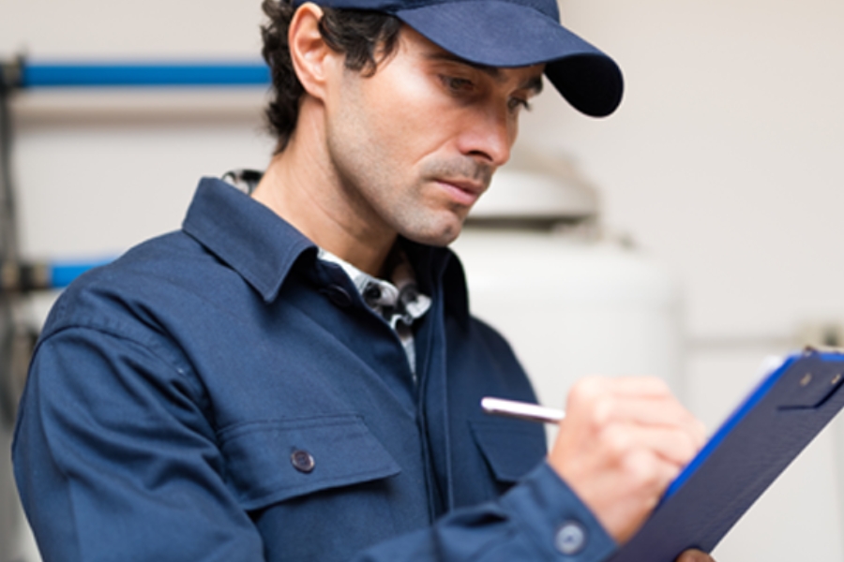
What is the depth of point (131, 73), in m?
1.783
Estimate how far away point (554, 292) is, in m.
1.745
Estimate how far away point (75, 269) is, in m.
1.742
